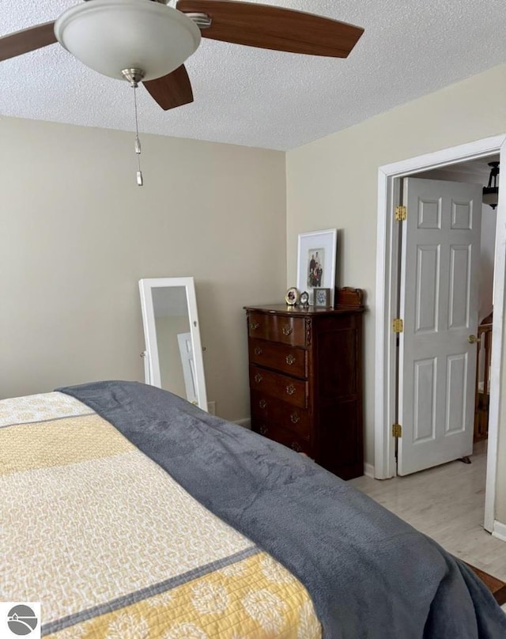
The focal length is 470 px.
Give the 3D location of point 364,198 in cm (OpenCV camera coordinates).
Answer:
(75, -82, 320)

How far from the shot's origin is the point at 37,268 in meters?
3.04

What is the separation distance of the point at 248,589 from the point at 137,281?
2749mm

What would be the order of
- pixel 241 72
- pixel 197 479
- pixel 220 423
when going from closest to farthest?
pixel 197 479 < pixel 220 423 < pixel 241 72

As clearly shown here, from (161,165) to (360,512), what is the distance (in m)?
2.91

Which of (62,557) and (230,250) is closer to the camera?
(62,557)

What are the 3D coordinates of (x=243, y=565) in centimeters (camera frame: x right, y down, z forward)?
(-2, 47, 91)

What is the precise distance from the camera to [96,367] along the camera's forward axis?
327 centimetres

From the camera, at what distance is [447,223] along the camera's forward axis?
3.22 metres

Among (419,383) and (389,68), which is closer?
(389,68)

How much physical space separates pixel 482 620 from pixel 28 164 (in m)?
3.17

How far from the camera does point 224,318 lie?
376 cm

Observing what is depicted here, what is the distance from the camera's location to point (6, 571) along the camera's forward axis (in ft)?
2.96

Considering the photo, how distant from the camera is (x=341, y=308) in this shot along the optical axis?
3271 millimetres

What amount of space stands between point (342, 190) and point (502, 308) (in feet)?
4.77

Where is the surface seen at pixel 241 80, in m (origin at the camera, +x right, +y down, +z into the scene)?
(-0.06, -1.21, 2.40)

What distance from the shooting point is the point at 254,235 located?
3.83 metres

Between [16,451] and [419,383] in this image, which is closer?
[16,451]

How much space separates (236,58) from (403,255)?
1605mm

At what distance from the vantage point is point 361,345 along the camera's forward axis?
3.29 m

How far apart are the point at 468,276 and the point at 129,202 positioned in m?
2.44

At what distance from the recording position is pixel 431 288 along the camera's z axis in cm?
320

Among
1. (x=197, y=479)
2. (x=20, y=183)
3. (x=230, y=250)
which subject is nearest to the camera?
(x=197, y=479)
